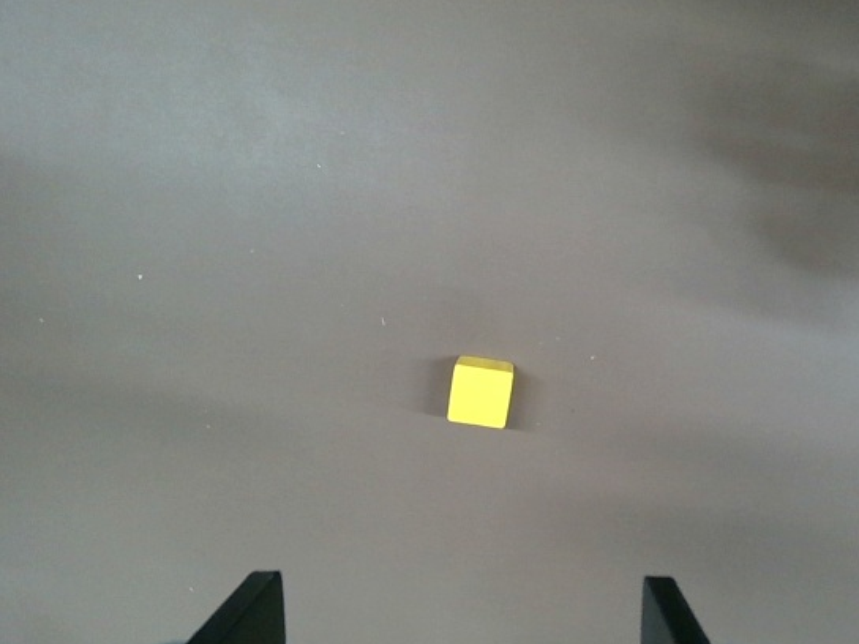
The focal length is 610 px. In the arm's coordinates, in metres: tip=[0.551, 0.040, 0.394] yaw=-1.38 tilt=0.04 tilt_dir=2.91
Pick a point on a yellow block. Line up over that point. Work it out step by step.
Yellow block: at (482, 381)
Going straight down, the gripper lands at: (499, 376)
Error right in the picture ≈ -0.014 m
Error up in the picture ≈ -0.003 m
Picture right, in the arm's axes = (cos(yaw), sin(yaw)) = (cos(-1.38), sin(-1.38)) = (0.190, -0.982)
Picture up, in the arm's axes = (-sin(yaw), cos(yaw)) = (0.982, 0.190)
Move = error right × picture right + error up × picture up = -0.014 × (0.190, -0.982) + (-0.003) × (0.982, 0.190) = (-0.006, 0.013) m
New position = tip + move = (0.551, 0.040) + (-0.006, 0.013) = (0.545, 0.053) m
Length of the move = √((-0.006)² + 0.013²) = 0.014 m
Lined up already (within 0.02 m)? 0.014 < 0.02, so yes
